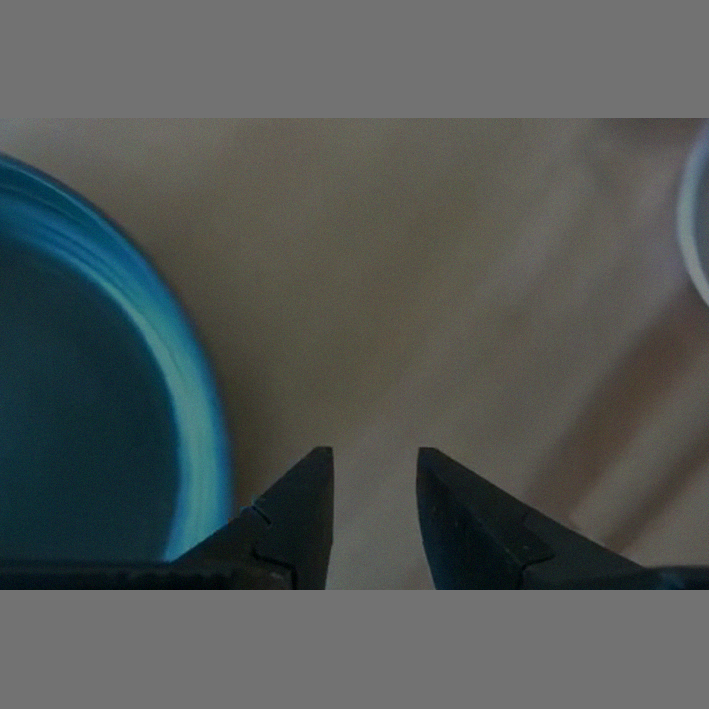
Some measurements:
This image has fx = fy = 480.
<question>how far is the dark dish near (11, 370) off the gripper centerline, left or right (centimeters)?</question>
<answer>Left: 22.0 centimetres.</answer>
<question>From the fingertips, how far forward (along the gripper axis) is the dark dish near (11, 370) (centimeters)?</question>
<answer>19.0 centimetres.</answer>
